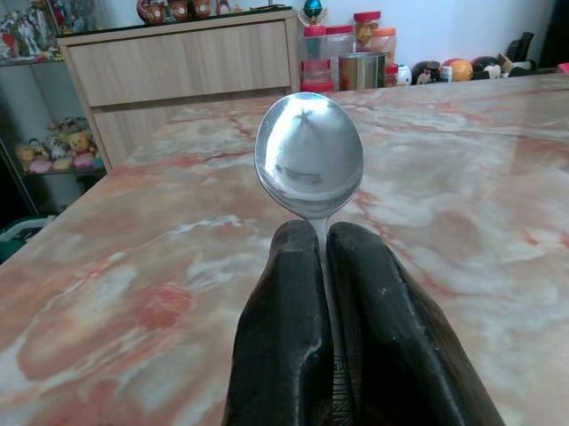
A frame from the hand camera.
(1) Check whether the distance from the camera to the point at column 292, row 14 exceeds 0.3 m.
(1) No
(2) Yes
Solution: 2
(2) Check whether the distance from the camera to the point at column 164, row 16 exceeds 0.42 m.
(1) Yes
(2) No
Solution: 1
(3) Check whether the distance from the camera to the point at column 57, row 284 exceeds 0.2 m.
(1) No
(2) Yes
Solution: 2
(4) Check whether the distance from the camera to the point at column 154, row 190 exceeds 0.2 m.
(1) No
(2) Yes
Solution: 2
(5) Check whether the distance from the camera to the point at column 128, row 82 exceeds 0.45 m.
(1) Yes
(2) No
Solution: 1
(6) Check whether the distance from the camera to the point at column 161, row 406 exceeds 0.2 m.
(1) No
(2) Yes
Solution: 1
